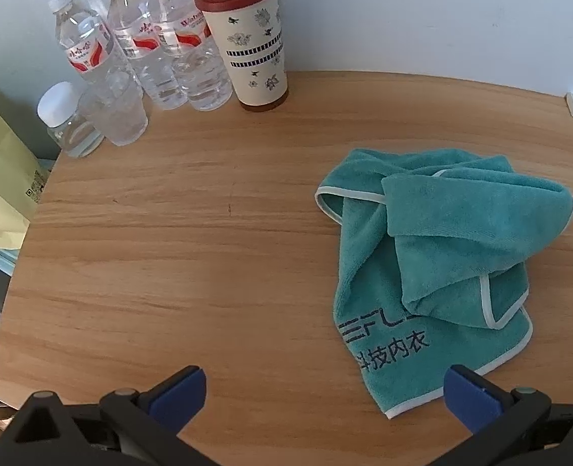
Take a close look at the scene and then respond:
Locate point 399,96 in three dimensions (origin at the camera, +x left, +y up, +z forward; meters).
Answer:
(-0.140, 0.178, 0.449)

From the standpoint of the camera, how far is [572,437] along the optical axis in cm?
5.6

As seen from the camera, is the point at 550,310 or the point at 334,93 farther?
the point at 334,93

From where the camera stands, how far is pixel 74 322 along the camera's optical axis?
38.3 cm

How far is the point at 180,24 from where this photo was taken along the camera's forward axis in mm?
364

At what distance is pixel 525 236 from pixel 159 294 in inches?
14.01

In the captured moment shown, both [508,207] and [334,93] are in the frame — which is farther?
[334,93]

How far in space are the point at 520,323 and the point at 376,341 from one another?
134 mm

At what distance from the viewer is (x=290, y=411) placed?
303mm

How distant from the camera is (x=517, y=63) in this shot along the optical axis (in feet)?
1.291

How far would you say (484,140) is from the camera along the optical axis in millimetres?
397

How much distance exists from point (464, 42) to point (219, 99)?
324 millimetres

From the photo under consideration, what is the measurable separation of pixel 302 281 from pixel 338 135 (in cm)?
18.3

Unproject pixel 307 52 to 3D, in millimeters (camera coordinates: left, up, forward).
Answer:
(-23, 242, 467)

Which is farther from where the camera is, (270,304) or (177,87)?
(177,87)

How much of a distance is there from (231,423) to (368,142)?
0.329 m

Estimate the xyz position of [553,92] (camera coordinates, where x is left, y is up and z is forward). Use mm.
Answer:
(-365, 213, 411)

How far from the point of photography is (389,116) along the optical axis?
17.13 inches

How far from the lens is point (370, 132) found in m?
0.427

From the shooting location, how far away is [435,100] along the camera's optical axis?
1.434ft

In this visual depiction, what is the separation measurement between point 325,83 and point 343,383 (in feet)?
1.223
